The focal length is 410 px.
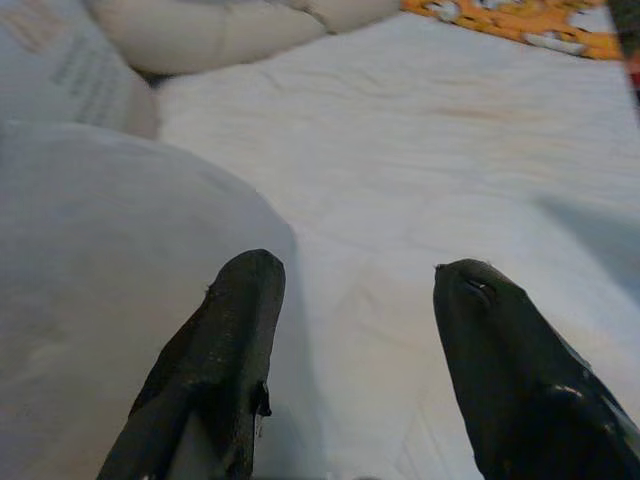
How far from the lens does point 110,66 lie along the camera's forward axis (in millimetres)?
667

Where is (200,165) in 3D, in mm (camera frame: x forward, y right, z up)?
(318, -98, 60)

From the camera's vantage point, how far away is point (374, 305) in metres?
0.361

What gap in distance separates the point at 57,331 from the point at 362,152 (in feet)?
1.569

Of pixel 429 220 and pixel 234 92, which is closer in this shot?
pixel 429 220

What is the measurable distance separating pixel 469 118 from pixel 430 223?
0.856 ft

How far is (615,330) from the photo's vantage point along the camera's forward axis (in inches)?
12.35

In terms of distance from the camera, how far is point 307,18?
100.4cm

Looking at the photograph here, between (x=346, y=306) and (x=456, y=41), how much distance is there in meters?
0.750

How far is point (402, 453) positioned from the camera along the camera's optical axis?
0.263m

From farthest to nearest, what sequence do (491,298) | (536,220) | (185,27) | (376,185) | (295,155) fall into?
(185,27)
(295,155)
(376,185)
(536,220)
(491,298)

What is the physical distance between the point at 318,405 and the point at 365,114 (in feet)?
1.640

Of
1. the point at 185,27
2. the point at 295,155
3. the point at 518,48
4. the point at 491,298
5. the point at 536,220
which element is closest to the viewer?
the point at 491,298

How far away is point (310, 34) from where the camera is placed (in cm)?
100.8

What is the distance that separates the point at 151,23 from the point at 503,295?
103.8 cm

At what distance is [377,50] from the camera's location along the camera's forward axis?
886mm

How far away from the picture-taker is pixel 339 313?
358 millimetres

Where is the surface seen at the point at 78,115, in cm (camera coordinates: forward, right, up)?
(47.1, -28.9, 14.9)

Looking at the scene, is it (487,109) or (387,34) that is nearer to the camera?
(487,109)

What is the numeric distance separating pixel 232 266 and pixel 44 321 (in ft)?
0.350

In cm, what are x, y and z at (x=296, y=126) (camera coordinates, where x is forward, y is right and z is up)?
(66.7, -4.7, 19.0)

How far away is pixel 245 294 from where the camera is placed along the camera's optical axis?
7.6 centimetres

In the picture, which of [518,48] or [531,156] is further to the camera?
[518,48]
